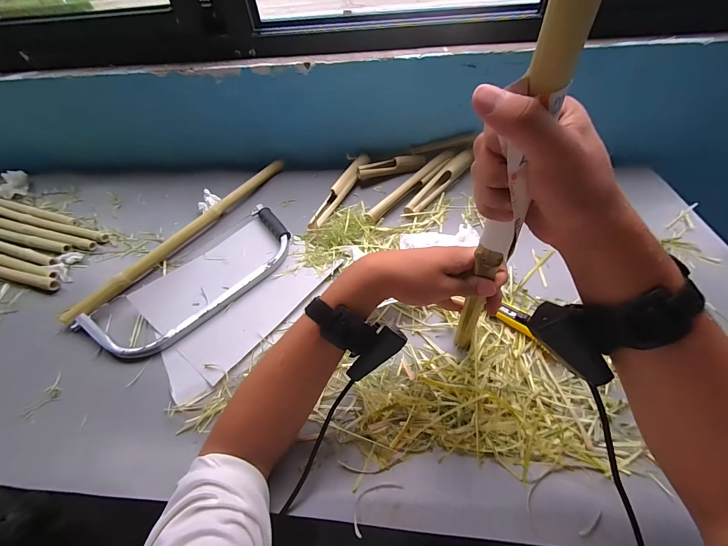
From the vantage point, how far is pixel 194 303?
51.5 centimetres

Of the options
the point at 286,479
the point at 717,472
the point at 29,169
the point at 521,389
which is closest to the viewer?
the point at 717,472

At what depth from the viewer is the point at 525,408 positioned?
372mm

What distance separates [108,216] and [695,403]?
0.91 meters

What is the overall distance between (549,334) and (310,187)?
0.59 metres

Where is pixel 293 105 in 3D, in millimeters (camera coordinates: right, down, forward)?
(-147, -350, 655)

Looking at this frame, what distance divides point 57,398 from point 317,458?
35.8cm

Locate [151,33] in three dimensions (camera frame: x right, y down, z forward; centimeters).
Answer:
(-71.5, -80.6, 105.7)

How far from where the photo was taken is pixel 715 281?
1.589 ft

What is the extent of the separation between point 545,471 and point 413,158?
0.58m

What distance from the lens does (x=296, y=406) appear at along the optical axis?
12.87 inches

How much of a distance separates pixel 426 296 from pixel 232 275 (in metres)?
0.38

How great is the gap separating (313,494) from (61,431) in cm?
33.0

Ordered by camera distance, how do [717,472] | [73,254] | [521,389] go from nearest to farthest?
[717,472]
[521,389]
[73,254]

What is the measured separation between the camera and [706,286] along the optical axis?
49.2cm

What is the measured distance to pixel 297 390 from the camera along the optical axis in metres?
0.32

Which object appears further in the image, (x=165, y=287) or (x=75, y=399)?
(x=165, y=287)

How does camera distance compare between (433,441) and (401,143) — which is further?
(401,143)

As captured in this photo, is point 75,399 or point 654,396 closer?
point 654,396

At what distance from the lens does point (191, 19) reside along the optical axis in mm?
622

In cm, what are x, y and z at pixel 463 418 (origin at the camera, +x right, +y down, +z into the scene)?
(11.8, 17.2, 37.3)

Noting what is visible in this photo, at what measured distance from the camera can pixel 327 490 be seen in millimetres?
342

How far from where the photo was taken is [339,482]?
1.144ft
